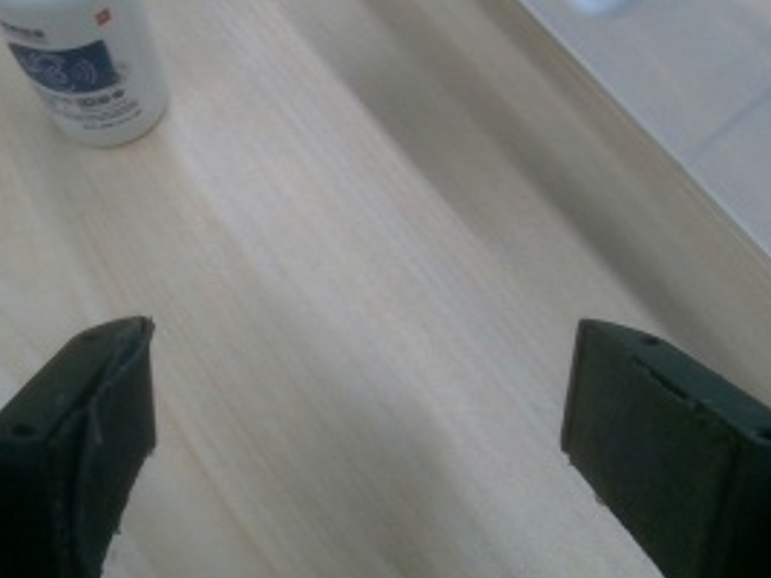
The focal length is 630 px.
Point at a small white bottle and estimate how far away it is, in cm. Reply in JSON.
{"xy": [67, 12], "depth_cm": 11.5}
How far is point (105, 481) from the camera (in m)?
0.08
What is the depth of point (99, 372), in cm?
8.0
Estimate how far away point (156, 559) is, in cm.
13.5
